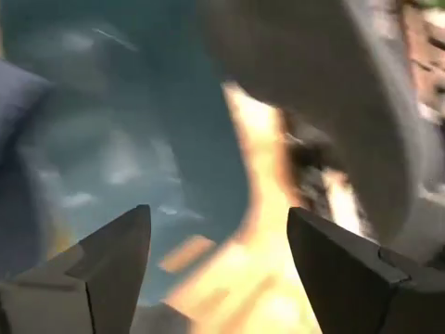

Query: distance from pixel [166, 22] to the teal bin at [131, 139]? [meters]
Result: 0.136 m.
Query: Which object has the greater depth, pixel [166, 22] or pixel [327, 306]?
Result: Pixel [166, 22].
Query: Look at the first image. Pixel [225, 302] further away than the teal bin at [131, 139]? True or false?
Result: True.
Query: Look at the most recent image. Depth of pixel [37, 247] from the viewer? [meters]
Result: 0.224 m.
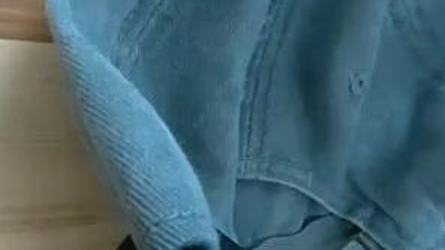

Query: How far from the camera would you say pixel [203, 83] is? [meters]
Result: 0.151 m.
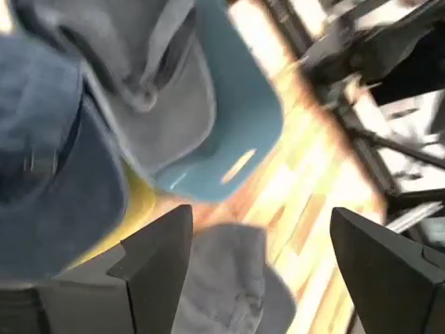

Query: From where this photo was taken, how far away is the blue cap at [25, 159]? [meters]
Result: 0.238 m.
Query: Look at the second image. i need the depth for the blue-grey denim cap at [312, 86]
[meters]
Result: 0.173 m.
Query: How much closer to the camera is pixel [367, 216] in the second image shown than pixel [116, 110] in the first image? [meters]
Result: 0.154 m.
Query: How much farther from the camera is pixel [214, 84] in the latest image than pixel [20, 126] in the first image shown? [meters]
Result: 0.207 m.
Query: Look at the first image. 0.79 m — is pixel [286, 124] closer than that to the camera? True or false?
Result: True.
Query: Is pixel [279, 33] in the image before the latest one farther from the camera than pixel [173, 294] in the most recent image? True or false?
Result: True.
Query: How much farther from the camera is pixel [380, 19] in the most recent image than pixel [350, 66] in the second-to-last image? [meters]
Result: 0.371 m.
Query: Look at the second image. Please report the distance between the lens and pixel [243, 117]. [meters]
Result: 0.165 m.
